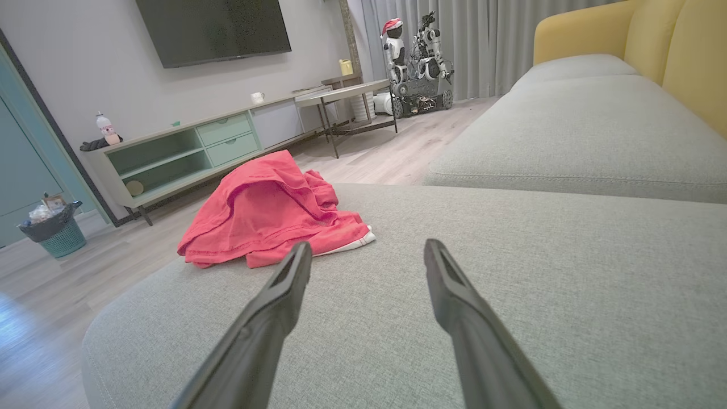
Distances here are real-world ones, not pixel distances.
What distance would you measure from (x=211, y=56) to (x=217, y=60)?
2.20 inches

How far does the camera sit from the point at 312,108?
270.2 centimetres

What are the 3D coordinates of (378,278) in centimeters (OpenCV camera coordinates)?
(1.4, 5.0, 27.3)

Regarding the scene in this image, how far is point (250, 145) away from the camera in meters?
2.255

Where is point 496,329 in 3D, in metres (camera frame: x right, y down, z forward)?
(0.033, 0.025, 0.069)

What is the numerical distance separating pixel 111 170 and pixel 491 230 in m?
2.121

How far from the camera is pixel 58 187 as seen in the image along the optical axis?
205.1 cm

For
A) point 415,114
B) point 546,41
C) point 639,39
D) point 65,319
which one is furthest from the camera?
point 415,114

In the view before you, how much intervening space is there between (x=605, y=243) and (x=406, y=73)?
3.737m

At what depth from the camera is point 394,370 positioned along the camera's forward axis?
192mm

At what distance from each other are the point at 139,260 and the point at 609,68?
2.473 metres

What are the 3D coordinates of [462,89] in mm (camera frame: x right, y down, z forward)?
(1226, -1724, 3469)

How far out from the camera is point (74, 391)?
2.308ft

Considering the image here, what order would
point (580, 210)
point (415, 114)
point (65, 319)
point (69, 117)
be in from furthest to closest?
1. point (415, 114)
2. point (69, 117)
3. point (65, 319)
4. point (580, 210)

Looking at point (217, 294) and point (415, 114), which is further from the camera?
point (415, 114)

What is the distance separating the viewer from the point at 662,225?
0.253m

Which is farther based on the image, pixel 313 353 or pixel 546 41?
pixel 546 41

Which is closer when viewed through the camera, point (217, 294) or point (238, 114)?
point (217, 294)

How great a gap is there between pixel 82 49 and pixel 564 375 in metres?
2.613

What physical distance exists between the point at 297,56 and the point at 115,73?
5.527ft

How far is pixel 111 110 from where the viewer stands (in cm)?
177.6

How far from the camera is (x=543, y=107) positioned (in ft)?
2.577

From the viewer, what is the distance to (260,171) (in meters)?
0.359
